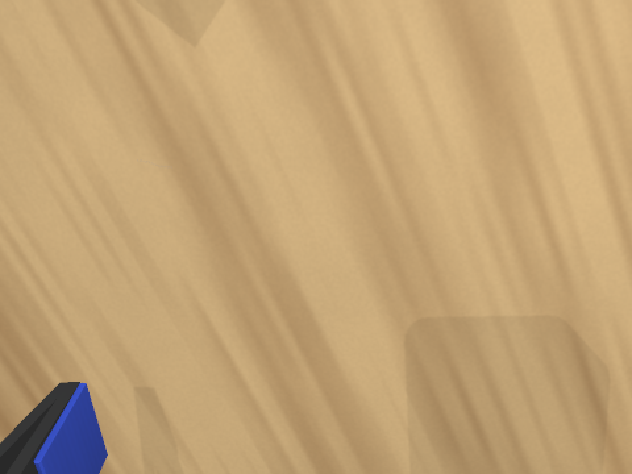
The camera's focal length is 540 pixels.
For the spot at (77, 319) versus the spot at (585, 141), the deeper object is the spot at (77, 319).
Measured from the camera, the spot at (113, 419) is 12 centimeters away.
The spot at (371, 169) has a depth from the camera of 10 centimeters.
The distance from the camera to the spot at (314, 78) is 9 centimeters.
